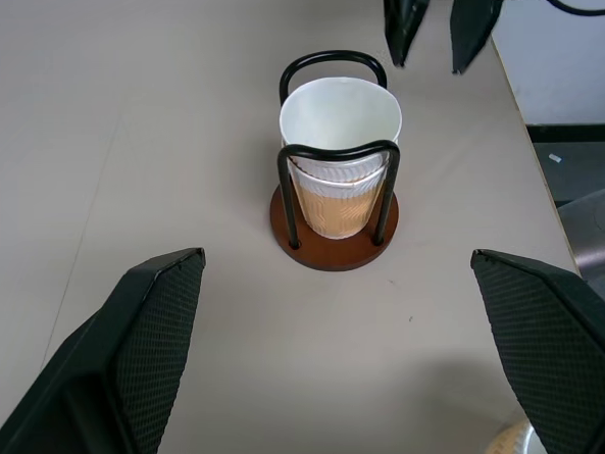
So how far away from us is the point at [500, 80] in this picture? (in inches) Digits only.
16

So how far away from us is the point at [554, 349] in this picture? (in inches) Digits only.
3

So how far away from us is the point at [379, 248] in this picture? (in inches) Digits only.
12

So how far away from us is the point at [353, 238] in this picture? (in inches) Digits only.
12

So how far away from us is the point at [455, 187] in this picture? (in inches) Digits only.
14

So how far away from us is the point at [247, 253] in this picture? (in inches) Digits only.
13

